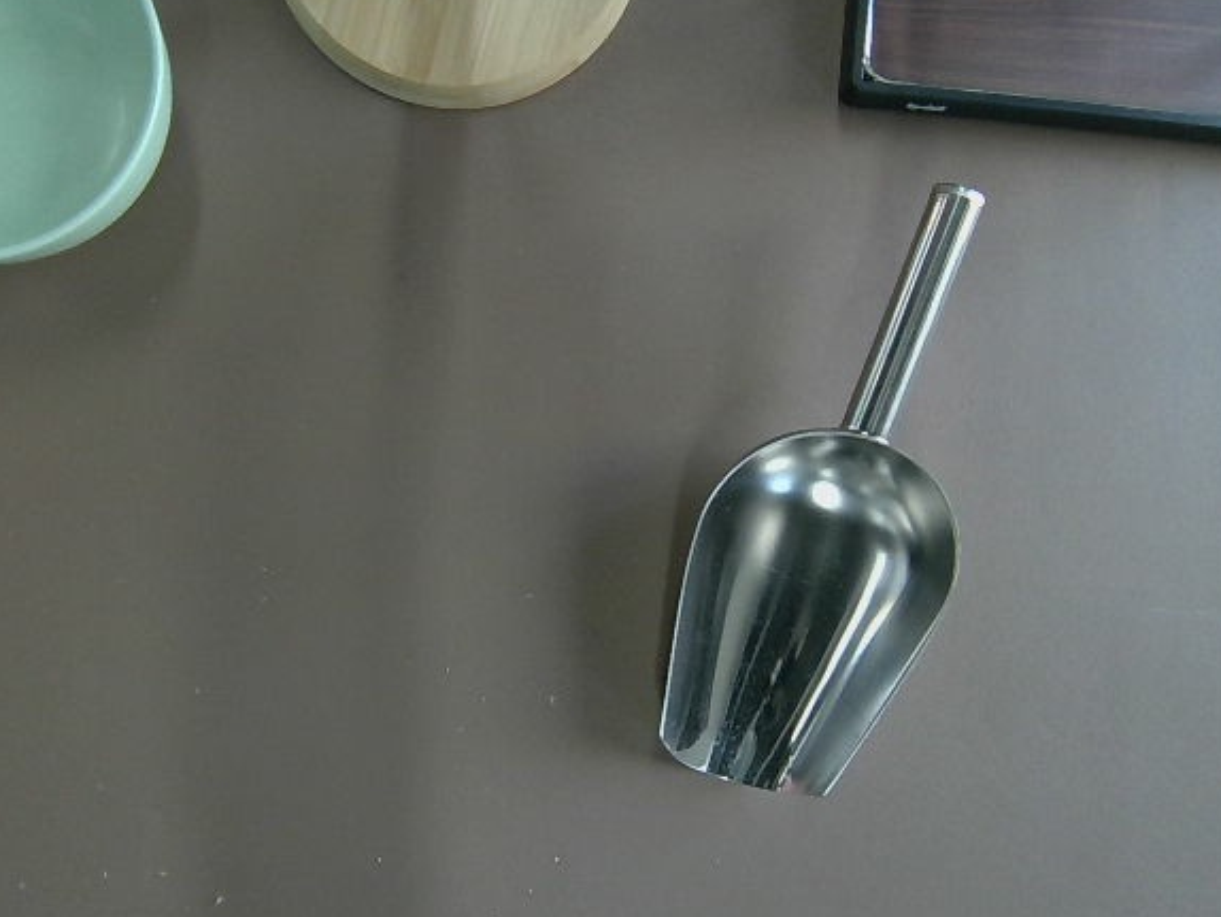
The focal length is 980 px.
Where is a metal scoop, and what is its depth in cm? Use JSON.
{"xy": [822, 556], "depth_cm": 37.6}
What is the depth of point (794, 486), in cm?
37.1
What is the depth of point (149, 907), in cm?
38.7
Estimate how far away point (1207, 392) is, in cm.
40.6
